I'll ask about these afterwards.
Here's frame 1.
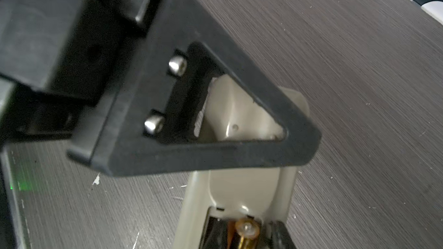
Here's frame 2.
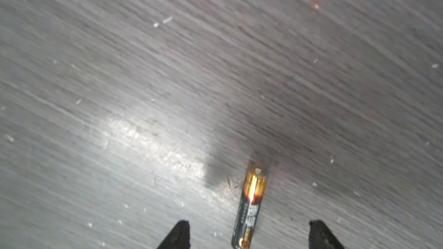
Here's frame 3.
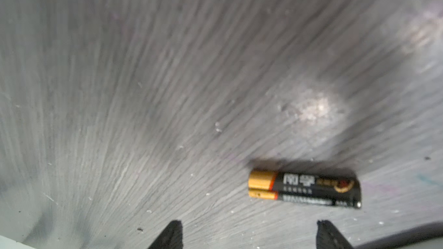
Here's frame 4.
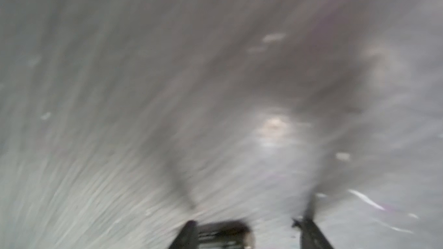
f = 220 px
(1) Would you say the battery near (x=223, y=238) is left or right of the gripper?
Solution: Left!
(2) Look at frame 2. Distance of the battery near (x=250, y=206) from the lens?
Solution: That's 4.1 inches.
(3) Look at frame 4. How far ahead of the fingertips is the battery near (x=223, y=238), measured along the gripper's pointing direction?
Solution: Roughly 0.3 inches.
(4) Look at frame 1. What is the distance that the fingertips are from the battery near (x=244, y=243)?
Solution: My estimate: 0.2 inches.
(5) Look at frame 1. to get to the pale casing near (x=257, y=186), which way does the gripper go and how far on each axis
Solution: Move 0.2 inches right, 0.7 inches up and 0.3 inches forward.
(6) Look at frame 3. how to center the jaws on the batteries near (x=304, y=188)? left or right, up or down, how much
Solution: Correction is 0.9 inches right and 0.8 inches up.
